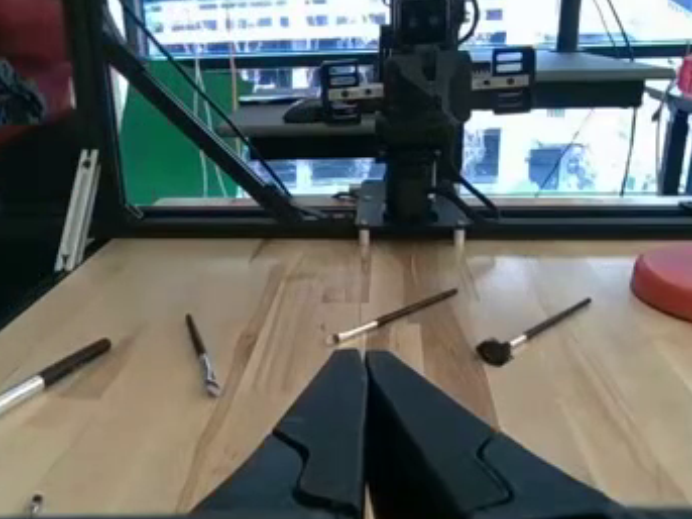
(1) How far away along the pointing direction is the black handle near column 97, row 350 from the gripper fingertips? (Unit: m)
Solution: Approx. 0.356 m.
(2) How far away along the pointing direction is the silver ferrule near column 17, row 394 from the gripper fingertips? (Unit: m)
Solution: Approx. 0.290 m.
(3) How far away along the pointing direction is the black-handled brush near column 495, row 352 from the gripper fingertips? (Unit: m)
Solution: Approx. 0.342 m.
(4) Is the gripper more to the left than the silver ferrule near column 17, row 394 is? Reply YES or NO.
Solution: NO
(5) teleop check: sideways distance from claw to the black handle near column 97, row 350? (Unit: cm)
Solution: 17.6 cm left, approximately.
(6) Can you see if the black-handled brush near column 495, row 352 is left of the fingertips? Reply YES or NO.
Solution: NO
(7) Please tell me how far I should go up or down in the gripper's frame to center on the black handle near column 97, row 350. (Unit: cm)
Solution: The TCP, moving up or down in the gripper's frame to center on the black handle near column 97, row 350, needs to go 18.7 cm down.
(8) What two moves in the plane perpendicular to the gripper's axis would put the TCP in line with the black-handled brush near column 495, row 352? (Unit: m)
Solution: The gripper should go 0.128 m right and 0.180 m down.
